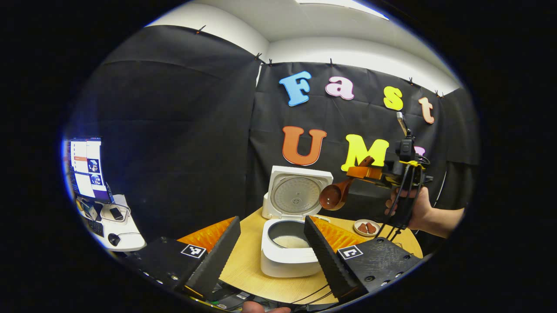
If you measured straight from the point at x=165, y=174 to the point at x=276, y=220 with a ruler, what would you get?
~58.6 centimeters

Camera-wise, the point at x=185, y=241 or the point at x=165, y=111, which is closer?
the point at x=185, y=241

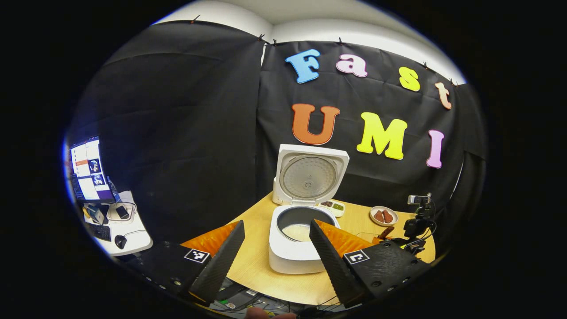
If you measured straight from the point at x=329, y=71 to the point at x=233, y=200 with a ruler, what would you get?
~118.3 centimeters

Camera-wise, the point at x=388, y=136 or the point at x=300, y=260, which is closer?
the point at x=300, y=260

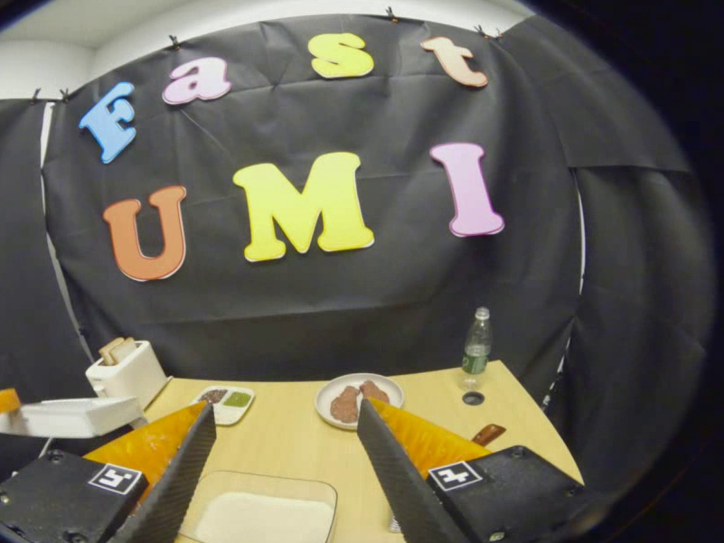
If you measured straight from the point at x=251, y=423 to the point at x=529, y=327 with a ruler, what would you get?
~88.9 centimeters

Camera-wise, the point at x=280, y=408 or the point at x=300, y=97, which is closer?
the point at x=280, y=408

